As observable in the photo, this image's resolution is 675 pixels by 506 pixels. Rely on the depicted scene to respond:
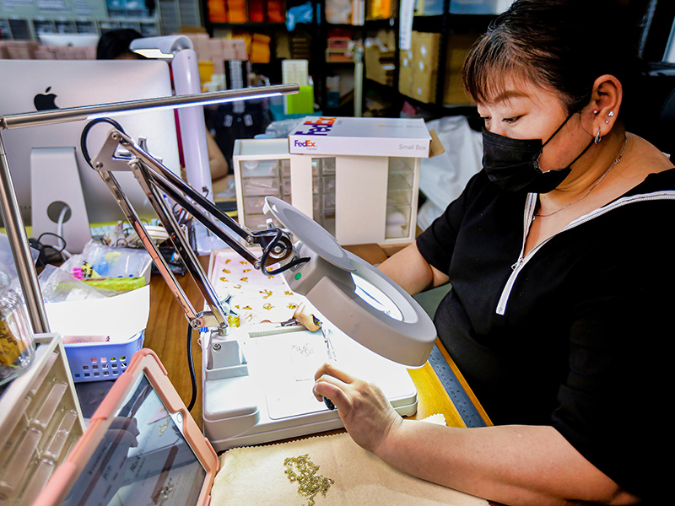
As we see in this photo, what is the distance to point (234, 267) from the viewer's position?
127 centimetres

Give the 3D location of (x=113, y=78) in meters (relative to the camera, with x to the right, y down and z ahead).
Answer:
(-0.59, -0.46, 1.18)

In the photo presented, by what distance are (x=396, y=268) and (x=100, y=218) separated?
906 millimetres

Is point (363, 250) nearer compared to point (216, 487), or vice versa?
point (216, 487)

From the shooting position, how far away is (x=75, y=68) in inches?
45.5

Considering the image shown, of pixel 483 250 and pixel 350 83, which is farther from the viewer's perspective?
pixel 350 83

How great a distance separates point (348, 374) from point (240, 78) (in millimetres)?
3155

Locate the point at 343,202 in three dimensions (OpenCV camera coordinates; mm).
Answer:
(21, -159, 1423)

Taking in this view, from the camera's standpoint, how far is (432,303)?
60.2 inches

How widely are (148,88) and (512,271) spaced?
1.03 metres

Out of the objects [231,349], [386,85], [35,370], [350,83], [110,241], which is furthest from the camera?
[350,83]

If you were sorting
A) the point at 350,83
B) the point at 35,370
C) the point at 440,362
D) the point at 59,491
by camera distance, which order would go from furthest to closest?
the point at 350,83, the point at 440,362, the point at 35,370, the point at 59,491

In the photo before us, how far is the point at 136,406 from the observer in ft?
1.79

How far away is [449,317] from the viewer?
42.1 inches

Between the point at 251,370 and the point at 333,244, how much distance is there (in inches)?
14.2

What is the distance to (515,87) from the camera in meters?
0.76

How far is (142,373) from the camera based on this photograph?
563mm

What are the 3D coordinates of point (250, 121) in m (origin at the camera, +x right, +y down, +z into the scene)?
(-0.57, -0.85, 2.92)

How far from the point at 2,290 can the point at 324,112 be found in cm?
396

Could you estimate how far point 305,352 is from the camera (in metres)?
0.87

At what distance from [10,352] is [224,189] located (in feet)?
5.25

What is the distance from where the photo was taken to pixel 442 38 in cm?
240

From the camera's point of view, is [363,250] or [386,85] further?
[386,85]
